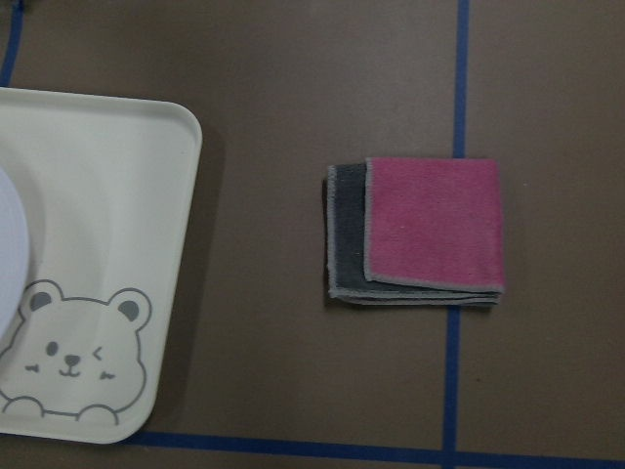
Of the point at (x=615, y=125) and the point at (x=393, y=439), which has the smaller depth? Answer: the point at (x=393, y=439)
Of the point at (x=484, y=391) and the point at (x=247, y=63), which has the smaller depth? Answer: the point at (x=484, y=391)
How far from the camera would you say the point at (x=375, y=149) is? Answer: 15.1 inches
Does the point at (x=557, y=171) fall at a range of less than 27 inches from the camera? Answer: yes
So how far away from us is the point at (x=373, y=429) in this picture? Answer: 13.3 inches
Give the 3D distance separating the point at (x=373, y=429) and the point at (x=557, y=171). Answer: 10.2 inches
